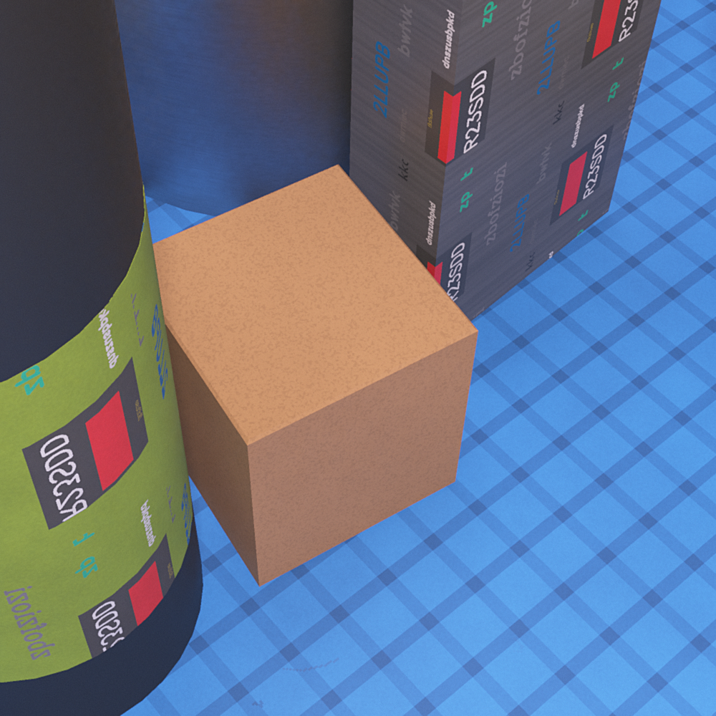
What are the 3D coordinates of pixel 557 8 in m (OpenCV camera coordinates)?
(0.052, -0.092, 0.351)

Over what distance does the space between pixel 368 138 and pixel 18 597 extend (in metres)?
0.165

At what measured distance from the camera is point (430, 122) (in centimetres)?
35.3

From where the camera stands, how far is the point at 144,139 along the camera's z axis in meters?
0.444

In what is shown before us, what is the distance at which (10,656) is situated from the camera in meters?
0.309

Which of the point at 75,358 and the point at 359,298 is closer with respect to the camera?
the point at 75,358

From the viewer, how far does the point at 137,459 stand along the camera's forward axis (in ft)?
0.929

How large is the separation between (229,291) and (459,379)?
65mm

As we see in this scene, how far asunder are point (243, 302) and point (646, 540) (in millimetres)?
141

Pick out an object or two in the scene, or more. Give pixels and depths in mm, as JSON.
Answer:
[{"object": "box", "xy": [311, 369], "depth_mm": 332}]

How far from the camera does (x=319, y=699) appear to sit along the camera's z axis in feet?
1.183

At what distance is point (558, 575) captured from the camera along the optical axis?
384 millimetres

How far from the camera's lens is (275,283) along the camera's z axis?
34.8 cm

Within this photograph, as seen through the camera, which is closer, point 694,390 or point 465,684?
point 465,684

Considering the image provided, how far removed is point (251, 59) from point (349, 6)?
35 mm

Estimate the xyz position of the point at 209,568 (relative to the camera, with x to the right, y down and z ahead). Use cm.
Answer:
(-4.3, 6.0, 38.3)

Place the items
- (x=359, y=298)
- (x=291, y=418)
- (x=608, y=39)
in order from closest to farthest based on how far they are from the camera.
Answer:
(x=291, y=418) → (x=359, y=298) → (x=608, y=39)

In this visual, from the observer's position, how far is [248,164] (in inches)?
17.30
